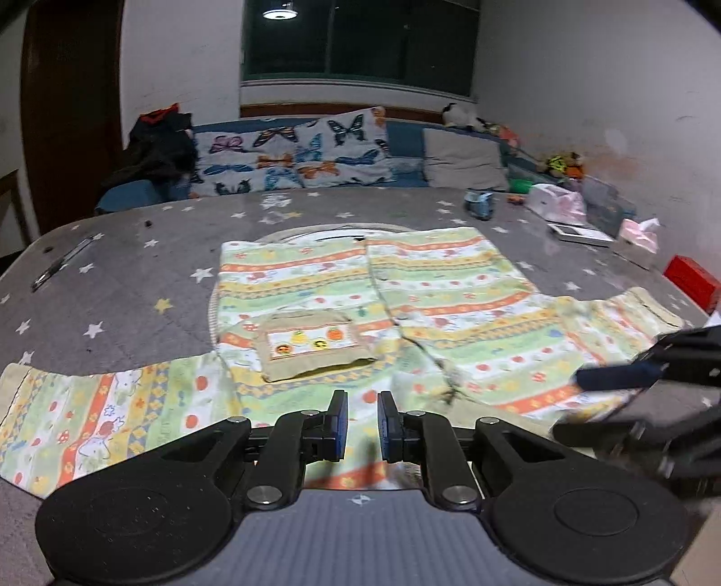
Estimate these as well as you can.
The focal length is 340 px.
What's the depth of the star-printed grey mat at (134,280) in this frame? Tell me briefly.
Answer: 0.311 m or so.
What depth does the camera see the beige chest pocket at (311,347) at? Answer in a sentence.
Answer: That's 0.251 m.
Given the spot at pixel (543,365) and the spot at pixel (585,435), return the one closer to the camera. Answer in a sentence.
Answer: The spot at pixel (585,435) is nearer.
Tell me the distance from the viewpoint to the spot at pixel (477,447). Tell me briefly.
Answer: Roughly 0.089 m.
